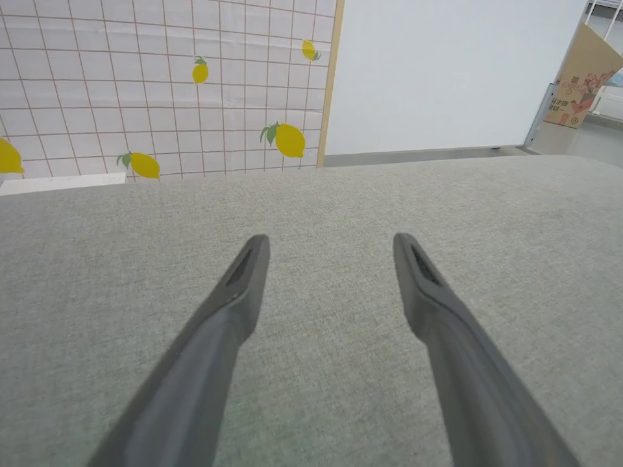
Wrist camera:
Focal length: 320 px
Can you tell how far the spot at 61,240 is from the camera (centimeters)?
16.6 cm
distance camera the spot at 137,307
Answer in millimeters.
135 mm
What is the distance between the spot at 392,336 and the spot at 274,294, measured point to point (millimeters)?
55 mm
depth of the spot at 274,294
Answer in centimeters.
14.8 cm
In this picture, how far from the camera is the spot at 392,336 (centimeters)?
13.7 cm
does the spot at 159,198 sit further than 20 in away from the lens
no
